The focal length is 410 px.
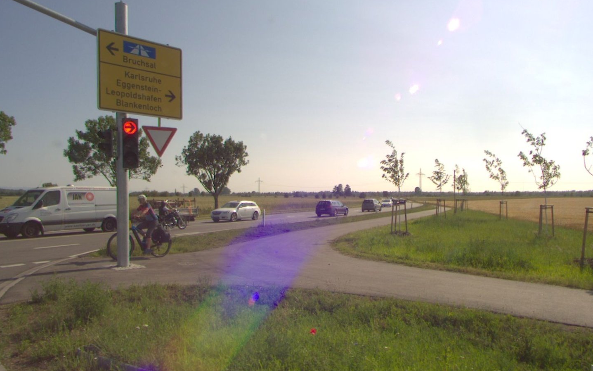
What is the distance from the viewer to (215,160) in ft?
158

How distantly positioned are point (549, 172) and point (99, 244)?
70.5ft

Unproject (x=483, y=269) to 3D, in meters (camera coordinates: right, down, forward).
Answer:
(5.08, 2.20, 10.77)

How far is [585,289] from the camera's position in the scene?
872cm

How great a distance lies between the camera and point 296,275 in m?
9.52

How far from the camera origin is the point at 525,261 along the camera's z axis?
1099 cm

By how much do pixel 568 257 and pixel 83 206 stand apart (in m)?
21.0

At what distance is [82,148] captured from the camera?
120ft

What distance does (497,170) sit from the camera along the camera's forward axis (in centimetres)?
3632

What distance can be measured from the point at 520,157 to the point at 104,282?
2238 cm

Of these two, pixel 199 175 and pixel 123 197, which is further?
pixel 199 175

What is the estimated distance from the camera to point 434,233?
843 inches

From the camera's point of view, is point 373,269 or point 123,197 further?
point 123,197

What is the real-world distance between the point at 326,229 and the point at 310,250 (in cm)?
952

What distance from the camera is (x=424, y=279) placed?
364 inches

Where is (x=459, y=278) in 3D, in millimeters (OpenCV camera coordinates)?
(3950, 2169, 9655)

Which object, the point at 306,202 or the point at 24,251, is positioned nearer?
the point at 24,251

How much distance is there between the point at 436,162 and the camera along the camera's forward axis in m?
33.2

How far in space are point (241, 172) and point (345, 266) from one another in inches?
1572

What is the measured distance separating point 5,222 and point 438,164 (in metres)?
28.8

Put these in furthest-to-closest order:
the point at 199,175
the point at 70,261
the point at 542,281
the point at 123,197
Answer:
the point at 199,175
the point at 123,197
the point at 70,261
the point at 542,281

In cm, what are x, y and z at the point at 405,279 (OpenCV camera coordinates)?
(255, 211, 928)

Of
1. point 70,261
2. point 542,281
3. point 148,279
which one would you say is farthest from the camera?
point 70,261
